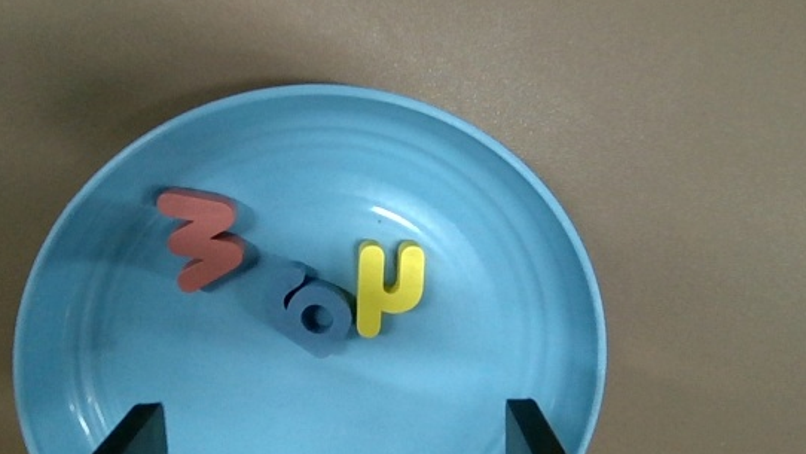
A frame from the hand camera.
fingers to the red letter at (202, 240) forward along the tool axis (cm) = 3
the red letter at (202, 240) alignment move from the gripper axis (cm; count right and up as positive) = [-5, 4]
